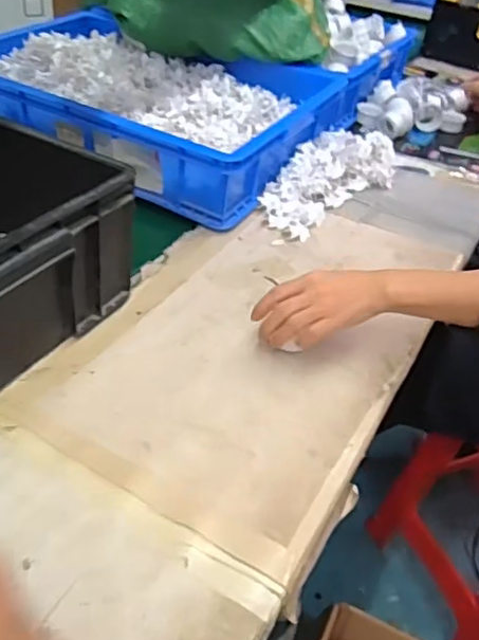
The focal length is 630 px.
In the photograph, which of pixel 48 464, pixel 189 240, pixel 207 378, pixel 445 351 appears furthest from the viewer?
pixel 445 351

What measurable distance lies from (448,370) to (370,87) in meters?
0.65

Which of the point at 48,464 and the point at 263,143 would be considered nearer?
the point at 48,464

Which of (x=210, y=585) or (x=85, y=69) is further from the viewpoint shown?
(x=85, y=69)

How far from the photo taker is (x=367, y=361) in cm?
72.2

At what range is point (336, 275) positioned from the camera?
69.1 cm

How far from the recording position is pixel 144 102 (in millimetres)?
1012

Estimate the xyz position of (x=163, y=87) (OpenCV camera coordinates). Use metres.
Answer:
(-0.131, -0.402, 1.068)

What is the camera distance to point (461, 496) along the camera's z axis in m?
1.52

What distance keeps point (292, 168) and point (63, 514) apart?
669mm

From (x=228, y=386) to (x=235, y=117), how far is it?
0.58 m

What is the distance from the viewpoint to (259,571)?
0.51 m

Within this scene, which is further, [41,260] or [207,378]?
[207,378]

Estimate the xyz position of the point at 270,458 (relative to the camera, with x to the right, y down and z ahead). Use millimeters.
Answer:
(28, 129, 596)

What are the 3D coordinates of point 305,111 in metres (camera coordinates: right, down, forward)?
(0.102, -0.326, 0.978)

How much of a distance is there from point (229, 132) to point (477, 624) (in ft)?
3.29

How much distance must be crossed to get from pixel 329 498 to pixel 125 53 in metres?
0.88

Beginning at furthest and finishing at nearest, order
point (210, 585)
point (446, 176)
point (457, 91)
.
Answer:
point (457, 91) > point (446, 176) > point (210, 585)

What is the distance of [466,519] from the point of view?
1.54 metres

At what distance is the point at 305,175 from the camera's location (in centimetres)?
100.2

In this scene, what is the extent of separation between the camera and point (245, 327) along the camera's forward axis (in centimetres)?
73.9

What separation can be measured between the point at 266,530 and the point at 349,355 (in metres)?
0.25

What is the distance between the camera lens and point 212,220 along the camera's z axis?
888 mm
